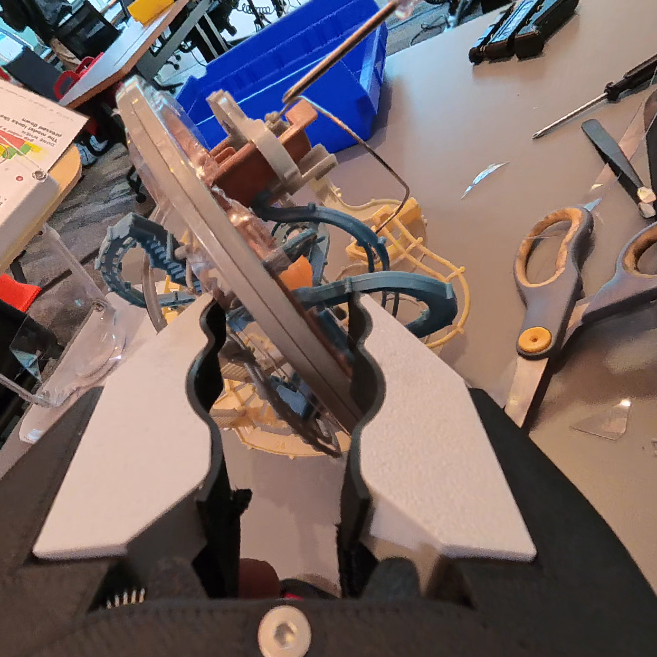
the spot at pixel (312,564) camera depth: 24.4 cm
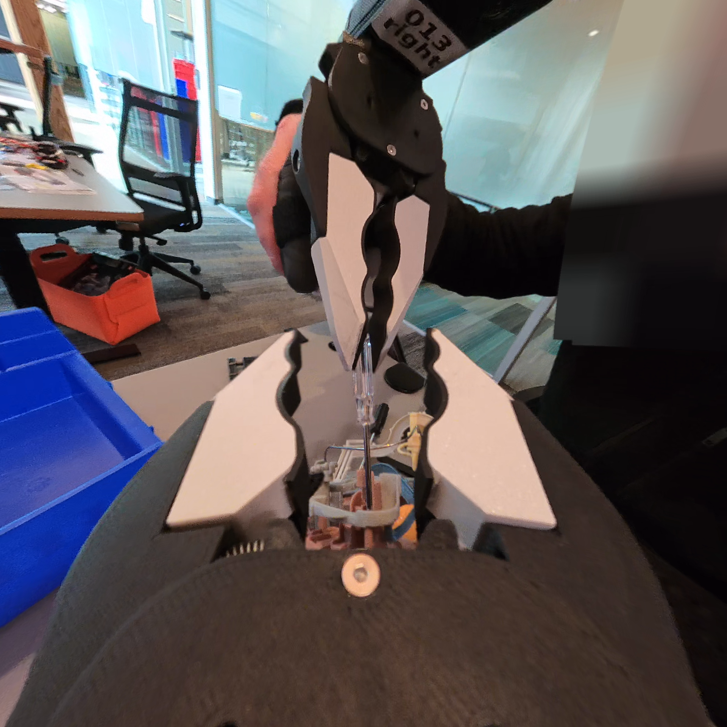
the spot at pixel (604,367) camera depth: 36.6 cm
